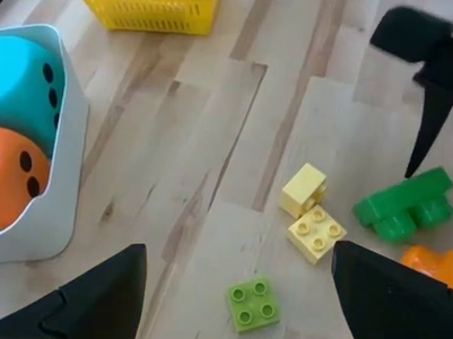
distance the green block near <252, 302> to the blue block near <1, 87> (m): 0.252
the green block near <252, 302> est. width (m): 0.032
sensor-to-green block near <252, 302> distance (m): 0.258
